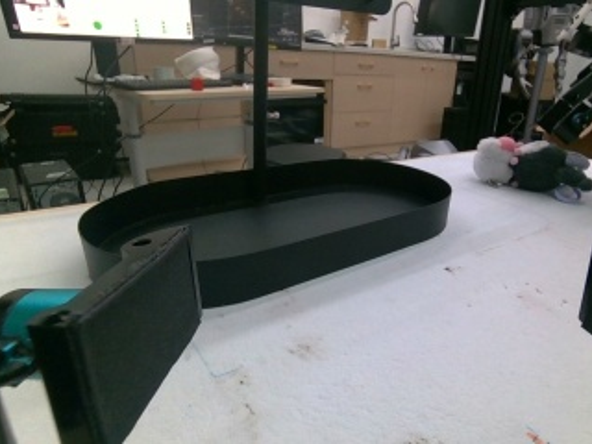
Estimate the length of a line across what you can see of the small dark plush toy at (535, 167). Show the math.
Real span ≈ 5.6 cm
Endpoints: (530, 189), (542, 140)
Apparent span = √((542 - 530)² + (189 - 140)²) = 50 px
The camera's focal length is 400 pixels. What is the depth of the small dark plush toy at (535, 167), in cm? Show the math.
Depth = focal length · real span / apparent span = 400 · 5.6 / 50 = 44.8 cm
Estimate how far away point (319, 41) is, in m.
2.822
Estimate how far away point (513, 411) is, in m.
0.168
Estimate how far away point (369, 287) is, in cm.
25.3
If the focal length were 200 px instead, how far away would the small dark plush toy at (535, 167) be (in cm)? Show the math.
Depth = focal length · real span / apparent span = 200 · 5.6 / 50 = 22.4 cm
